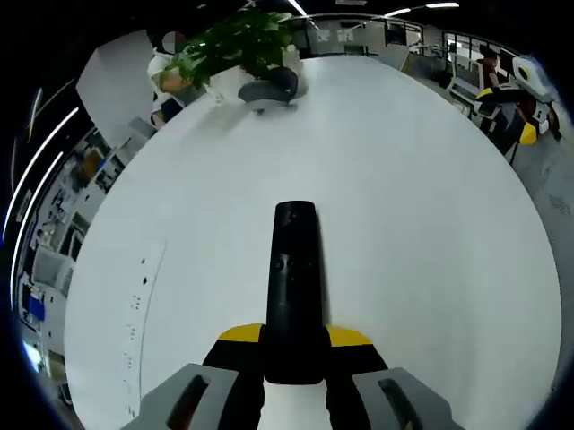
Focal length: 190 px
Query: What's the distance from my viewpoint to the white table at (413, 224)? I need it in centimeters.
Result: about 15.6 cm
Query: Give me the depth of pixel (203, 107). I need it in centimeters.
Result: about 60.0 cm
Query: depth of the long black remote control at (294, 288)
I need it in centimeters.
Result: about 11.8 cm
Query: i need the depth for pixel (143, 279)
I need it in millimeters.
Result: about 187 mm
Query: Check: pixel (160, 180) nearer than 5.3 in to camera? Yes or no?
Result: no
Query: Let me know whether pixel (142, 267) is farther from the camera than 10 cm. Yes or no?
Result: yes
